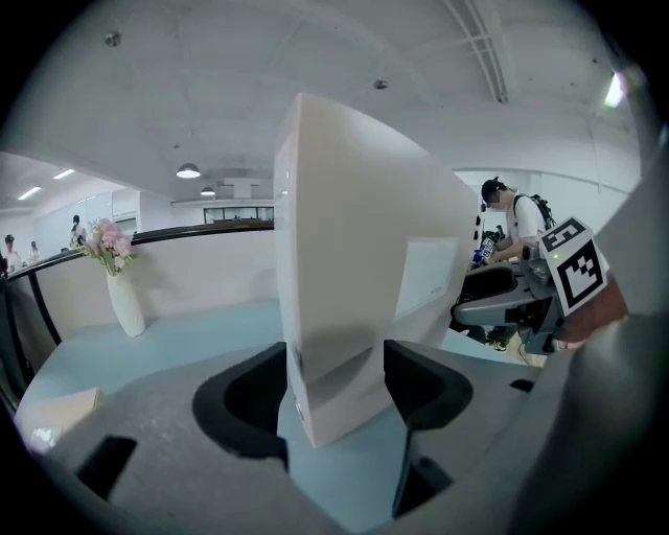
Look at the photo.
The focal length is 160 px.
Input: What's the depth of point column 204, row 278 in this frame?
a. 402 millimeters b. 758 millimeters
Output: a.
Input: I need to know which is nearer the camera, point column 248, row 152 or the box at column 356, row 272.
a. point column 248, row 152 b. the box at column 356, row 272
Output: b.
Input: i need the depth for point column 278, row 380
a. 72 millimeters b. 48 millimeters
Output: a.
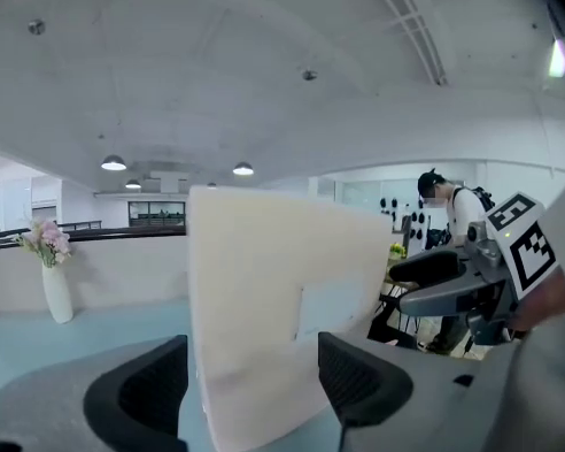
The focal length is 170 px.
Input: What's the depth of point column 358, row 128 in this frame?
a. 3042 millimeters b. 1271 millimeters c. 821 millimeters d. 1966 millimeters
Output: a.
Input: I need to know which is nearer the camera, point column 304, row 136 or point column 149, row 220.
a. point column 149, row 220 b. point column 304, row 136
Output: b.
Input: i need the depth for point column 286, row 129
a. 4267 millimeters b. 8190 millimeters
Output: a.
